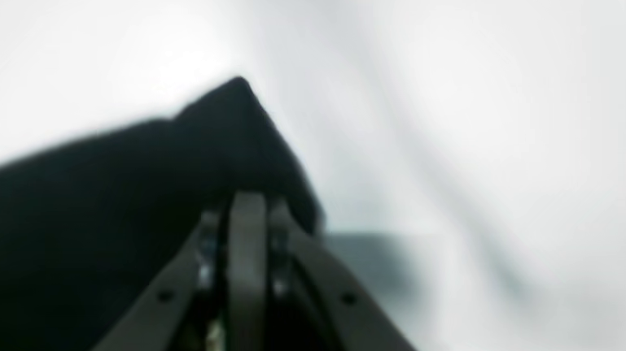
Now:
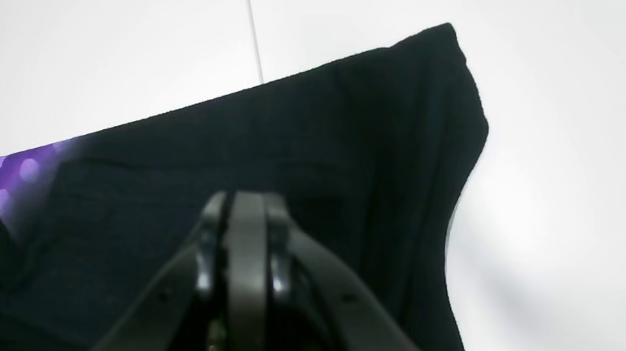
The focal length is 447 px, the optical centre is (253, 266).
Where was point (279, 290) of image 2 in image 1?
moved
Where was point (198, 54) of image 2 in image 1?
out of view
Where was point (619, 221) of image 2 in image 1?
hidden
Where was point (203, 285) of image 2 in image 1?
on the gripper
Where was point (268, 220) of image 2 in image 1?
on the gripper
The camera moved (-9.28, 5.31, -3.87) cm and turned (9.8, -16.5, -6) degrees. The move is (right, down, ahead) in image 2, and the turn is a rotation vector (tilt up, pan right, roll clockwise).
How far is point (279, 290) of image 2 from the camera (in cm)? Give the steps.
Same point in image 1: it moved, so can't triangulate
Depth by eye ≈ 9.2 cm
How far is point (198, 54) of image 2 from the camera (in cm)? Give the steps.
Same point in image 1: out of view, so can't triangulate
Depth by eye ≈ 22.2 cm
